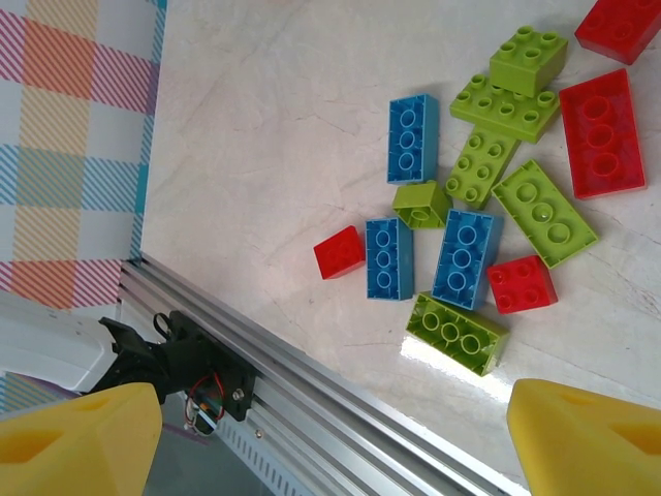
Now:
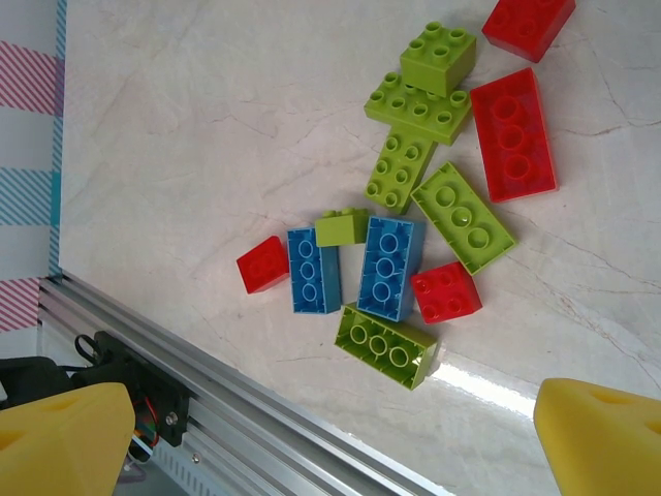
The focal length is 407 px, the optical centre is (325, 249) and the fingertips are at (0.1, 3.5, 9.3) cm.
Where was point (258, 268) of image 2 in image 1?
[335, 255]
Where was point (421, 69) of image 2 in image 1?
[511, 71]
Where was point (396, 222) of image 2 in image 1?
[475, 215]
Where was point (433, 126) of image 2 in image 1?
[518, 125]
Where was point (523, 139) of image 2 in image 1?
[612, 138]
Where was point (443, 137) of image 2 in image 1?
[528, 136]
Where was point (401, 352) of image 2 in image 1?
[473, 340]
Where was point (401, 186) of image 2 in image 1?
[481, 182]
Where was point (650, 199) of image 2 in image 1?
out of view
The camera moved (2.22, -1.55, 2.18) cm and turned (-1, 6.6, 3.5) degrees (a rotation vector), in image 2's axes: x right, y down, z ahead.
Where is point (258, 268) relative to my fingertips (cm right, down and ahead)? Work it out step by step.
In image 1: (335, 255)
Lens distortion: small
Without the rotation = (335, 255) rotated by (1, -6.6, -3.5) degrees = (288, 249)
Disparity in x = 288 - 258 = 30 px
Pixels from centre = 288 - 325 = -37 px
Depth = (focal length * move right - pixels from centre * move ahead) / disparity = (407 * 2.22 - (-37) * 2.18) / 30 = (903.54 - (-80.66)) / 30 = 984.2 / 30 = 32.8 cm
Right of the camera = (x - centre x) * depth / focal length = (258 - 325) * 32.8 / 407 = -5.4 cm
Down from the camera = (y - centre y) * depth / focal length = (268 - 249) * 32.8 / 407 = 1.5 cm
Offset = (right, down, depth) - fingertips = (-5.4, 1.5, 32.8) - (0.1, 3.5, 9.3) = (-5.5, -2.0, 23.5) cm
Between the fingers? no
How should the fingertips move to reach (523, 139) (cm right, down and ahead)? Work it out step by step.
In image 1: (612, 138)
Lens distortion: small, but the point shifts too little to triangulate reliably
Estimated depth ~ 21.0 cm
Right of the camera = (x - centre x) * depth / focal length = (523 - 325) * 21.0 / 407 = 10.2 cm
Down from the camera = (y - centre y) * depth / focal length = (139 - 249) * 21.0 / 407 = -5.7 cm
Offset = (right, down, depth) - fingertips = (10.2, -5.7, 21.0) - (0.1, 3.5, 9.3) = (10.1, -9.2, 11.7) cm
Between the fingers? no
